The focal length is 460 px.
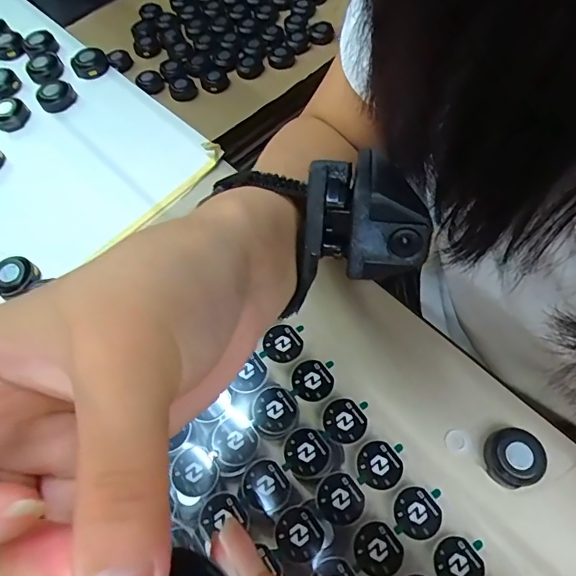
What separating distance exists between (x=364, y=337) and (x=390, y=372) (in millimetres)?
26

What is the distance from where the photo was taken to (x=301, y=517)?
0.24 m

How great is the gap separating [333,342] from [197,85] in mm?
390

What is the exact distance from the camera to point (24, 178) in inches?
14.84

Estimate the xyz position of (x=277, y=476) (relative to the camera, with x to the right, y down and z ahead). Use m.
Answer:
(-0.006, 0.101, 0.245)

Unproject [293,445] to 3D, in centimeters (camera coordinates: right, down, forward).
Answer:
(0.3, 8.7, 25.2)

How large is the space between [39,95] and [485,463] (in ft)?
1.48

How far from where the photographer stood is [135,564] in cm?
8.0

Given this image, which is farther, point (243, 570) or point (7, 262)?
point (7, 262)

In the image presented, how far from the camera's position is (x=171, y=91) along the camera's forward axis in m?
0.53

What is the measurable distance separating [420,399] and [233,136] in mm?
367

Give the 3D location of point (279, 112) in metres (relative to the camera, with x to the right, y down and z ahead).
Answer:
(-0.010, -0.210, 0.545)

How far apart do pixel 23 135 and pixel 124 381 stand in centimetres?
39.3

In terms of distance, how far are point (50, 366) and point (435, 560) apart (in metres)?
0.21

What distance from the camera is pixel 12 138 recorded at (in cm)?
39.4

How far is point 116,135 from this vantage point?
392 mm

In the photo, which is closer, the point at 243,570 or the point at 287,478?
the point at 243,570

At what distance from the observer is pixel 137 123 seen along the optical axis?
0.39m

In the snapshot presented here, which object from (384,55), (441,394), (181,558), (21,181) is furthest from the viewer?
(21,181)

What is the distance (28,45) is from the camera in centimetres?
43.4

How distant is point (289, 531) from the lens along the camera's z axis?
0.768 feet

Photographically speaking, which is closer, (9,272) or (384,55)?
(384,55)

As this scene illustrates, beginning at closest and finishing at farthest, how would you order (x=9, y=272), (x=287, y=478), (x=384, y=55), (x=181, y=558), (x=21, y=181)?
(x=181, y=558) → (x=384, y=55) → (x=287, y=478) → (x=9, y=272) → (x=21, y=181)
